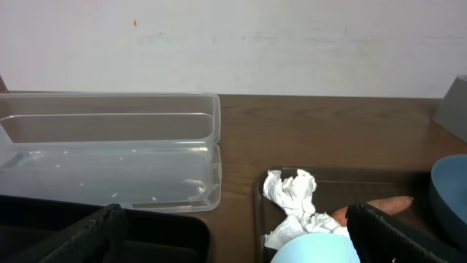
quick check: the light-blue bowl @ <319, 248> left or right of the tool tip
Confirmed: right.

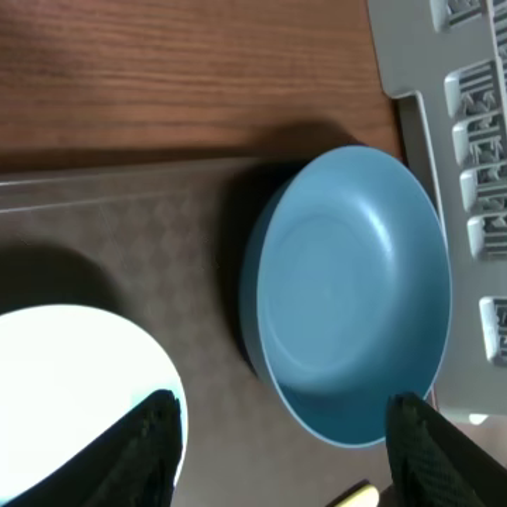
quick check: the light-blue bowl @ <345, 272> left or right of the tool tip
Confirmed: right.

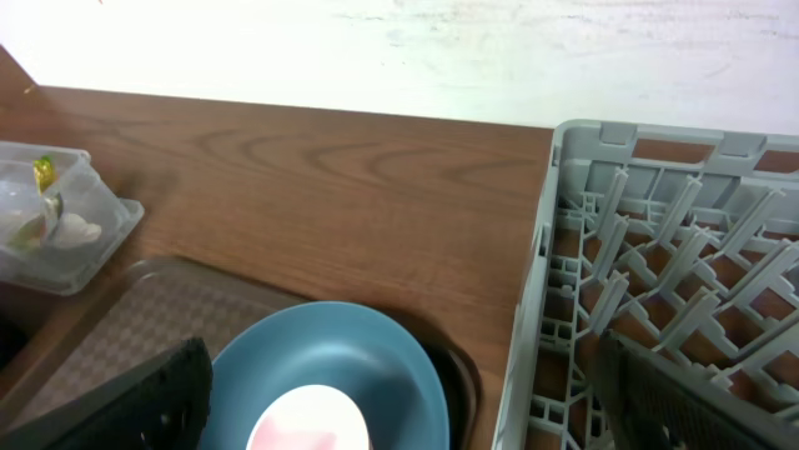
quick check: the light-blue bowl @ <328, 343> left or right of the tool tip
Confirmed: left.

